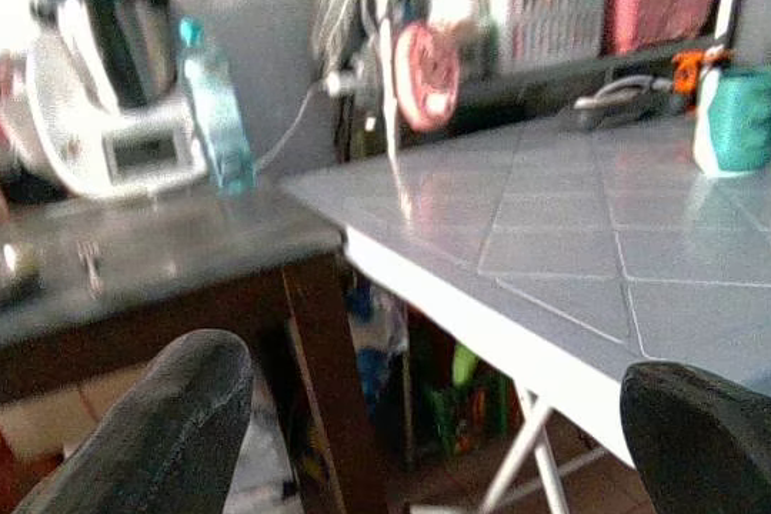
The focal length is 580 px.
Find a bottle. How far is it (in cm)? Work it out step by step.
Pixel: (203, 63)
Opposite edges: (192, 111), (236, 98)
Size in pixels = sqrt((236 - 192)^2 + (111 - 98)^2) = 46 px
Real size: about 6.3 cm
Distance = focal length * real size / size in pixels = 580 * 6.3 / 46 = 79.4 cm
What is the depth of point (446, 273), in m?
0.461
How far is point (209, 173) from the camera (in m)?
0.862
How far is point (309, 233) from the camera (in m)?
0.627
